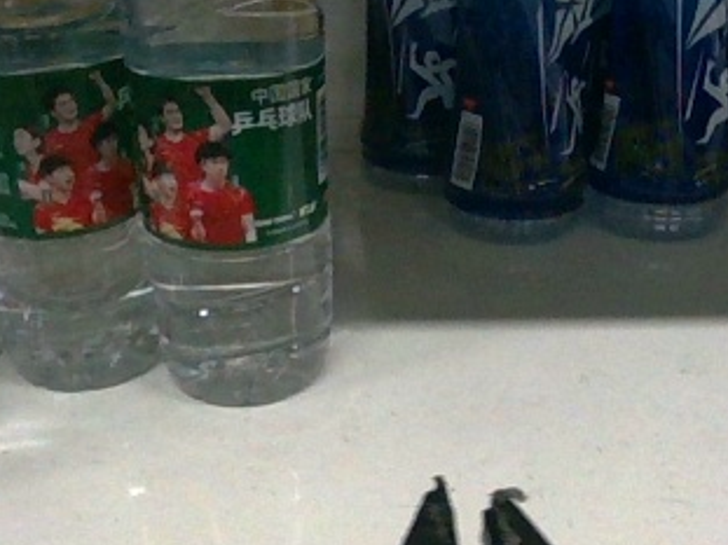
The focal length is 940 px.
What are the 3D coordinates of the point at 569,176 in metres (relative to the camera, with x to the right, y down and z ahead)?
(0.097, -0.045, 0.443)

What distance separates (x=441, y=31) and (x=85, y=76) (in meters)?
0.22

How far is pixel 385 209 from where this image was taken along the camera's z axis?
0.49m

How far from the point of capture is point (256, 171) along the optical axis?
0.29 meters

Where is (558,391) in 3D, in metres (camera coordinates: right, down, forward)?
(0.071, 0.044, 0.341)

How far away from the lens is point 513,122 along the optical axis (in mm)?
427

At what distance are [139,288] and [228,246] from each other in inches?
2.04

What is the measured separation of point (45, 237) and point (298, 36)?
10.6 centimetres

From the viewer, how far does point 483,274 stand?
42.5cm

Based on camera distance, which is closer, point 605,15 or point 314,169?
point 314,169

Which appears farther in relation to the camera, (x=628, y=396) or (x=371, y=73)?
(x=371, y=73)

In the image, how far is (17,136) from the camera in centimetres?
29.2

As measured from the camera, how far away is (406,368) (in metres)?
0.35

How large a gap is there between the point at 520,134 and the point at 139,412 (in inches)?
8.32

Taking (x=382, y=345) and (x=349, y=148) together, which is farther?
(x=349, y=148)

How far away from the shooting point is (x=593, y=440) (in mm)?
315

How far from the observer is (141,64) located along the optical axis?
0.918ft

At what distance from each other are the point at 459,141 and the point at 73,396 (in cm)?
21.3

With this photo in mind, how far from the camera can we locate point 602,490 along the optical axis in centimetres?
29.2

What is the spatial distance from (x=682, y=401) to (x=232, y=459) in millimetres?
160

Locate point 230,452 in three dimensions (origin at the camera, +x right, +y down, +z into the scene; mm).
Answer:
(-44, 60, 310)
